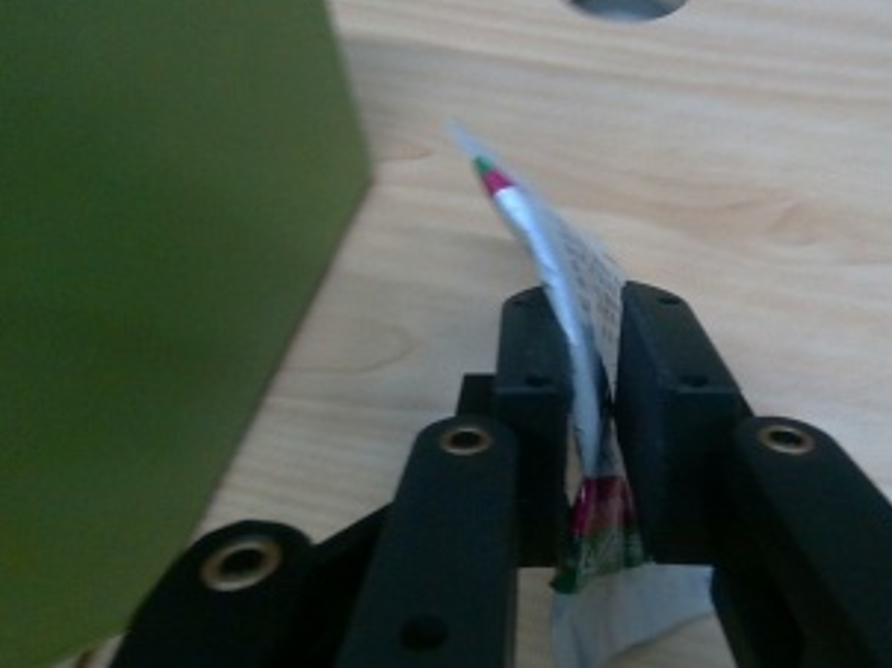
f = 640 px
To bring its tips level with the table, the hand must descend 0.036 m.
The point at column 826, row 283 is 0.000 m above the table.
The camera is 0.133 m above the table.
